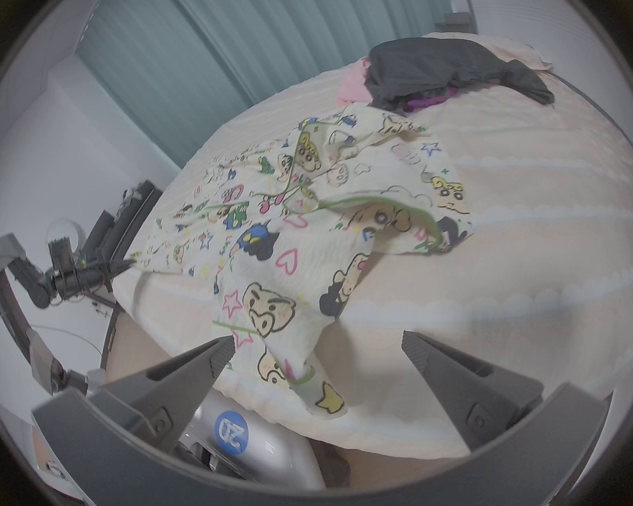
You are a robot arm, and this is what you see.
**Question:** How far from the camera would you say the spot at <444, 285> is in inches?
**Answer:** 4.3 in.

**Question:** What's the distance from my viewpoint to the spot at <457, 263> in inches?
**Answer:** 4.4 in.

**Question:** Need the farther of the spot at <177, 186> and the spot at <317, 278> from the camera.
**Answer:** The spot at <177, 186>.

**Question:** The spot at <310, 302> and the spot at <282, 183>: which of them is farther from the lens?
**Answer:** The spot at <282, 183>.

**Question:** Please tell me the depth of the spot at <369, 228> as seen from the camera. Use inches.
**Answer:** 4.9 in.

